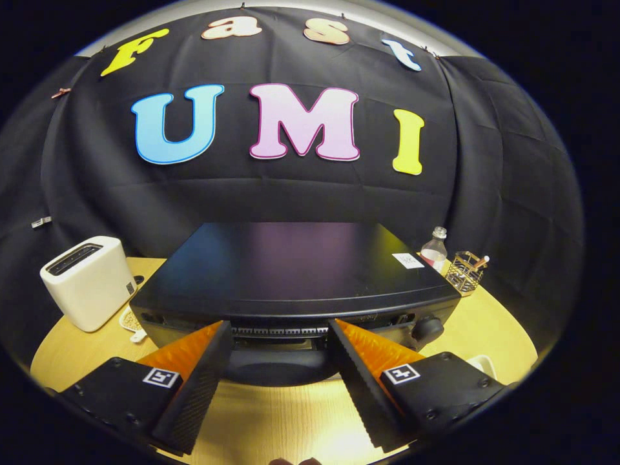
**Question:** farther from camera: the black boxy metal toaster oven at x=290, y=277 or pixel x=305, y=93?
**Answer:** pixel x=305, y=93

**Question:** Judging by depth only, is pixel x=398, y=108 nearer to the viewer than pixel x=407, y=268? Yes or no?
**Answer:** no

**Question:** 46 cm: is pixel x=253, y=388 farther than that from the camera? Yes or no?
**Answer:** no

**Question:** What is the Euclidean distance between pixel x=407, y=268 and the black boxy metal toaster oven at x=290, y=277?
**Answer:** 13.1 cm

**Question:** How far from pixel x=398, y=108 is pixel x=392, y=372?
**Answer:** 88.5 cm

